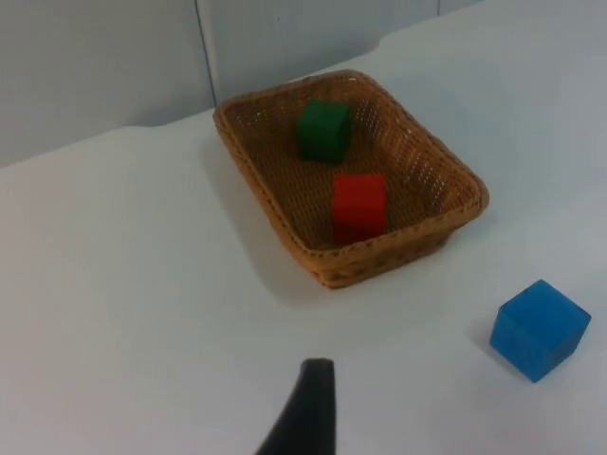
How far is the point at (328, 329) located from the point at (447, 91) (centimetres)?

42.1 centimetres.

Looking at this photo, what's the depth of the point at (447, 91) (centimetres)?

77.9 centimetres.

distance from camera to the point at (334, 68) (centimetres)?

83.5 centimetres.

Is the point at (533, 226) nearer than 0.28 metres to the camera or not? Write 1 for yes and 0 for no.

0

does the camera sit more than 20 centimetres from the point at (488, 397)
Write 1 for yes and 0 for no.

1

